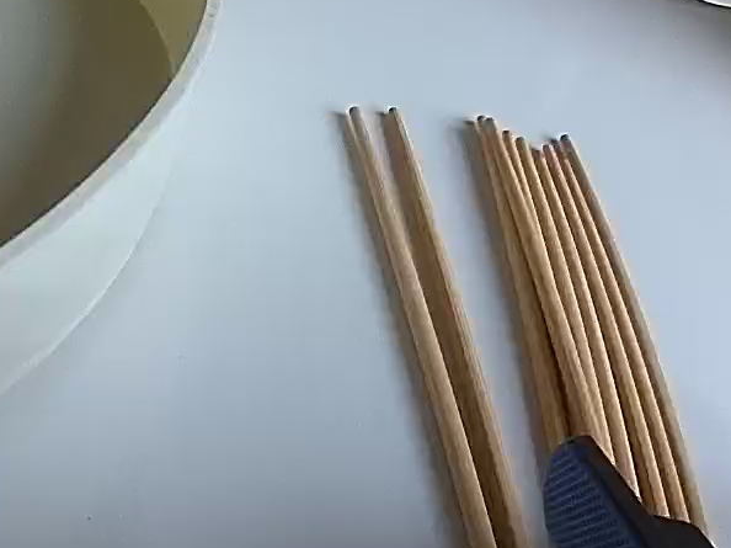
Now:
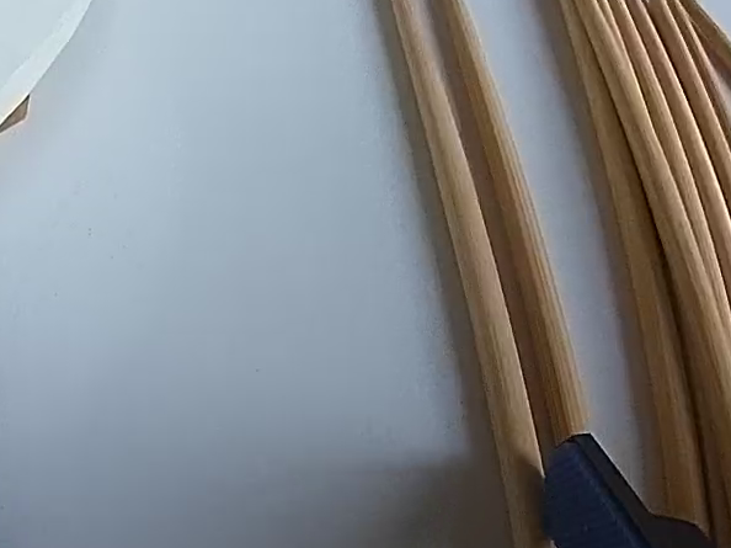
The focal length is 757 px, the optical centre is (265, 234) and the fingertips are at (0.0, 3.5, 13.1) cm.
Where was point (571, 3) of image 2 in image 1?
[496, 170]
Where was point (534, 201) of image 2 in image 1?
[473, 335]
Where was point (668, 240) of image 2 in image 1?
[562, 361]
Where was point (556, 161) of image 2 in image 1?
[485, 300]
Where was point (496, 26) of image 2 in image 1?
[443, 193]
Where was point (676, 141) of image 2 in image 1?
[566, 277]
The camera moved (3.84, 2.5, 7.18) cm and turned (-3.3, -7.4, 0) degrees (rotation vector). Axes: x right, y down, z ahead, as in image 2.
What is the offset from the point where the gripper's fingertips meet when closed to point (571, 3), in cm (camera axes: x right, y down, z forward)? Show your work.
Match in image 1: (496, 170)
Lens distortion: too large to triangulate
Depth by eye ≈ 19.0 cm
Right of the camera ≈ 8.5 cm
Down from the camera ≈ -6.4 cm
Offset = (right, down, depth) - fingertips = (8.5, -6.4, 19.0) - (0.0, 3.5, 13.1) = (8.5, -9.9, 5.9) cm
Is that point where the fingertips would close? no
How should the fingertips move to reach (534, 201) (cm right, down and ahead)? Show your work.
Match in image 1: (473, 335)
Lens distortion: small
Without the rotation = (473, 335) rotated by (3.3, 7.4, 0) degrees = (581, 294)
Shift in y = 294 - 201 = 93 px
Pixels from centre = 294 - 234 = 60 px
Depth = (focal length × move down - pixels from centre × move ahead) / shift = (757 × 2.5 - 60 × 7.18) / 93 = (1892.5 - 430.8) / 93 = 1461.7 / 93 = 15.7 cm
Right of the camera ≈ 5.8 cm
Down from the camera ≈ -0.7 cm
Offset = (right, down, depth) - fingertips = (5.8, -0.7, 15.7) - (0.0, 3.5, 13.1) = (5.8, -4.2, 2.6) cm
Is that point where the fingertips would close? no
